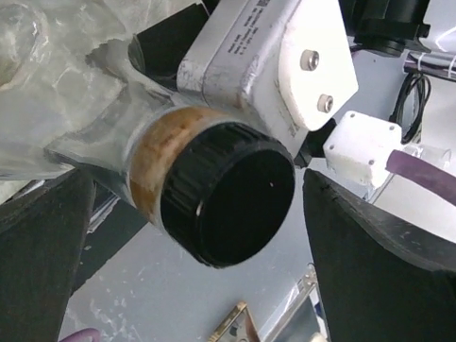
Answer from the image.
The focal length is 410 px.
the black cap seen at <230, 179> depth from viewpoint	3.7 inches
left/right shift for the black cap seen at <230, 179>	0.4 inches to the right
